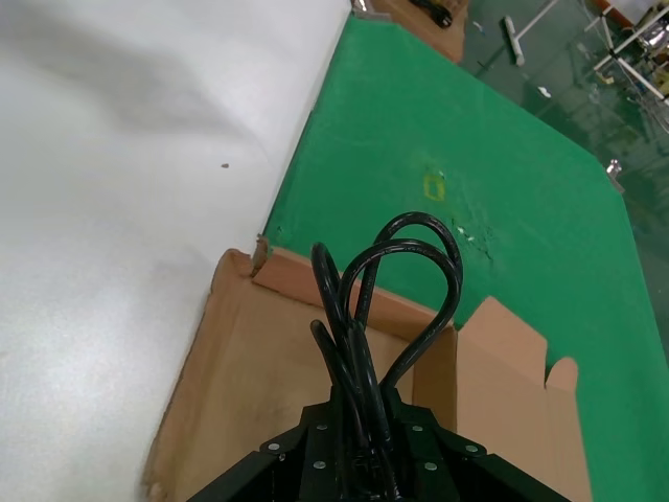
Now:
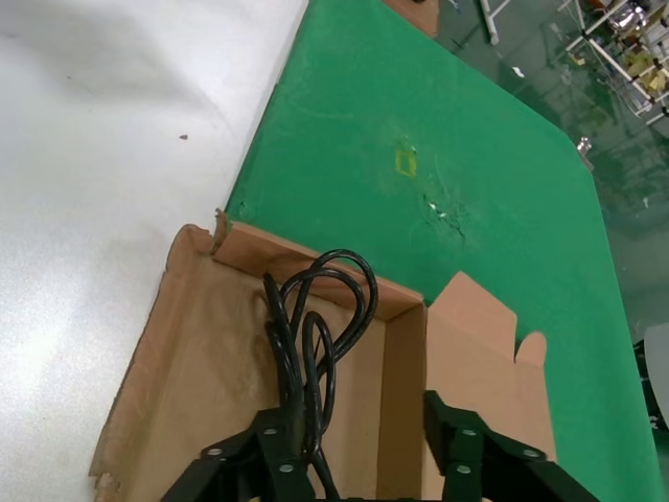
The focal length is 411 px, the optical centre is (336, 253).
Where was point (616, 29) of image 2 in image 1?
[646, 48]
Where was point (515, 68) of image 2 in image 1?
[542, 88]
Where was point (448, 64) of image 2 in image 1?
[475, 90]
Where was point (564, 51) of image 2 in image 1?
[592, 71]
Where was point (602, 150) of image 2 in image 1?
[633, 169]
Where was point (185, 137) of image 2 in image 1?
[226, 166]
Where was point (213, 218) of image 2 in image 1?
[254, 242]
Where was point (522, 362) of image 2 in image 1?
[552, 388]
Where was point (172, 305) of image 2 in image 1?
[216, 326]
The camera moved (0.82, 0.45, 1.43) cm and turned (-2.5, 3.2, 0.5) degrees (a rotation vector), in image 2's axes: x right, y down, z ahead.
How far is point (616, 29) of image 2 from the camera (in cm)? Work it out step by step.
Match in image 1: (646, 48)
Lens distortion: small
With the camera's turn undone = (646, 48) rotated by (2.5, -3.2, -0.5) degrees = (616, 31)
Parallax in y = 31 - 29 = 2 px, too small to triangulate
Estimated depth: about 385.4 cm
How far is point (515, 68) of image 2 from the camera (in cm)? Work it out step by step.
Match in image 1: (542, 88)
Lens distortion: small
With the camera's turn undone = (542, 88) rotated by (2.5, -3.2, -0.5) degrees = (516, 70)
Parallax in y = 70 - 68 = 2 px, too small to triangulate
Estimated depth: about 303.1 cm
